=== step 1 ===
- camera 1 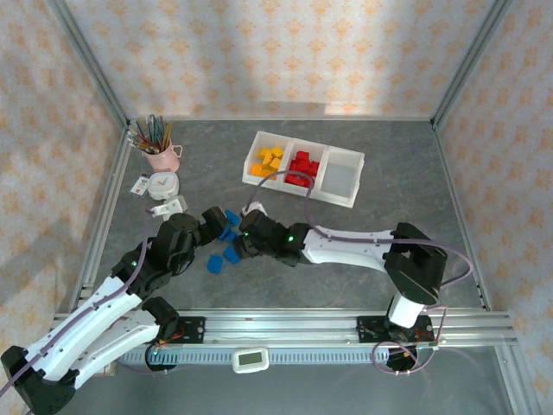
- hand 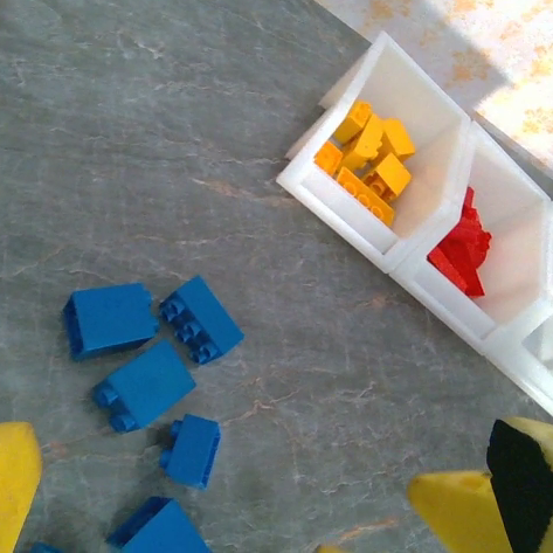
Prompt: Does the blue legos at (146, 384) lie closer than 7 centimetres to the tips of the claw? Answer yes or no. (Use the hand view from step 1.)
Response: no

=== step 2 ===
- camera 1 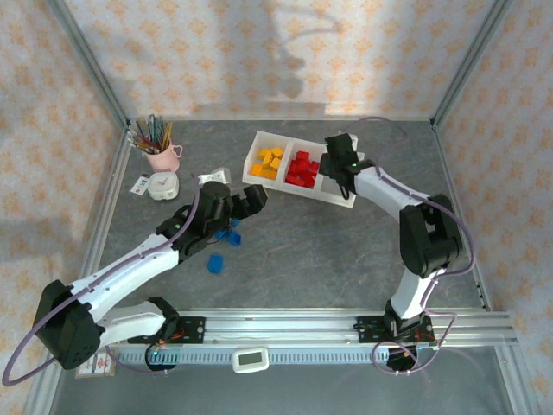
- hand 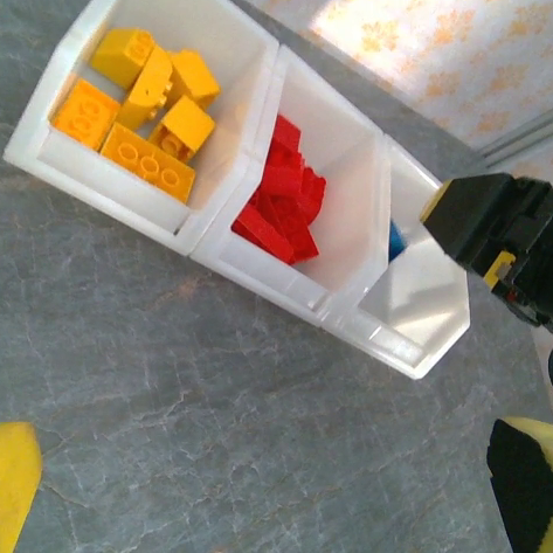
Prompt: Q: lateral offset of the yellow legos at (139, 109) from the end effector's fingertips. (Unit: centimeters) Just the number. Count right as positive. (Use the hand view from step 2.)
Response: -8.4

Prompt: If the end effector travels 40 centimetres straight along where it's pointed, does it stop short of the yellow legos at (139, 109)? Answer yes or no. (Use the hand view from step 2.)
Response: no

